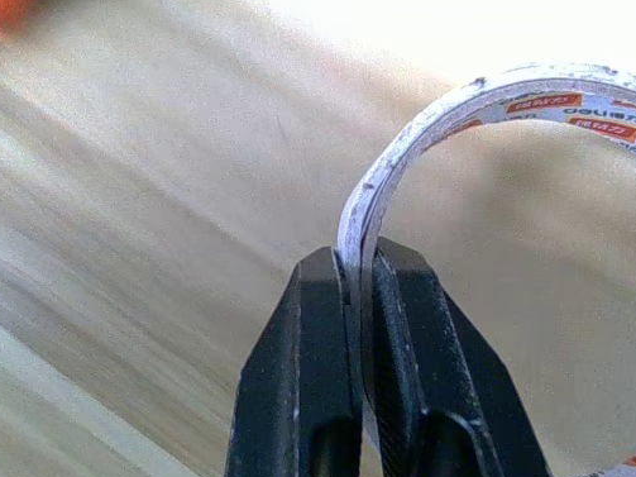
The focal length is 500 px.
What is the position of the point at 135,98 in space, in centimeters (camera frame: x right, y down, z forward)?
(-6.0, -4.7, 16.1)

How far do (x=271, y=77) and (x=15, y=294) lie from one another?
10.7cm

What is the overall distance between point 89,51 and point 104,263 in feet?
0.240

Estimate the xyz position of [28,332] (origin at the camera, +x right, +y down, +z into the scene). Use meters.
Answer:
(-0.091, 0.029, 0.153)

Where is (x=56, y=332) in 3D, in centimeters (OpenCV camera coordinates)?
(-8.1, 2.9, 15.3)

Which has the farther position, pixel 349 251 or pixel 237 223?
pixel 237 223

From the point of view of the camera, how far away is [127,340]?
0.496 feet

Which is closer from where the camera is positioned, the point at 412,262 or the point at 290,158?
the point at 412,262

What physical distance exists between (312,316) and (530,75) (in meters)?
0.061

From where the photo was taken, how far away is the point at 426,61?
0.160 meters

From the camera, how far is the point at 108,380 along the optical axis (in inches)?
5.94

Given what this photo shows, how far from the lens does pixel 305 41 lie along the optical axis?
0.164 metres

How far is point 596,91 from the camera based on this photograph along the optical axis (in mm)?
94

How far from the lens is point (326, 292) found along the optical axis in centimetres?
7.4

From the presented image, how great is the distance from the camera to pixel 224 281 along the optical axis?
0.150 meters

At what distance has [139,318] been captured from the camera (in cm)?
15.1

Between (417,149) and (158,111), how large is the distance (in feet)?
0.332

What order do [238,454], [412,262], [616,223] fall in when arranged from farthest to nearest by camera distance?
[616,223] > [412,262] > [238,454]

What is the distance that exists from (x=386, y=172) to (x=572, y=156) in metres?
0.088

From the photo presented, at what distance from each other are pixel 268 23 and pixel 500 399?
143mm

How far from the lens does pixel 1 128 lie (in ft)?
0.526

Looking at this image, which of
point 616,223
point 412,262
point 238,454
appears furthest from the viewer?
point 616,223

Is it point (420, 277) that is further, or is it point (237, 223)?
point (237, 223)
